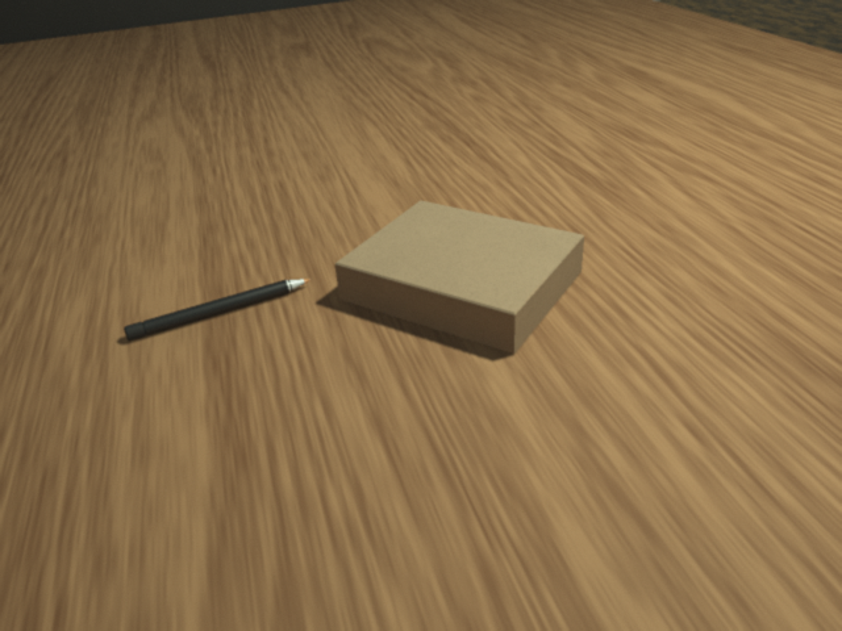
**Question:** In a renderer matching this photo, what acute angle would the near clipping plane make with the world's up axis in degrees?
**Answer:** 34°

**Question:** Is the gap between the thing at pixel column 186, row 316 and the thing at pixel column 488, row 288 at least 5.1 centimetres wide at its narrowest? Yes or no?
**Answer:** No

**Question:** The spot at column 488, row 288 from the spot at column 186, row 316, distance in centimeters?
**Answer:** 15.4 centimetres

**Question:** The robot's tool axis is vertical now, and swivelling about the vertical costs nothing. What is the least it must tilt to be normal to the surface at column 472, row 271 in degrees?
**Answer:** 0°

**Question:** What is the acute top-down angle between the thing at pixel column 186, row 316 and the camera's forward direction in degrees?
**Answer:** 66°

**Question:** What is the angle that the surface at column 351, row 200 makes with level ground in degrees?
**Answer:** 0°

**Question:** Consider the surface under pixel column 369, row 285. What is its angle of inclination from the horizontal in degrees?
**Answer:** 90°

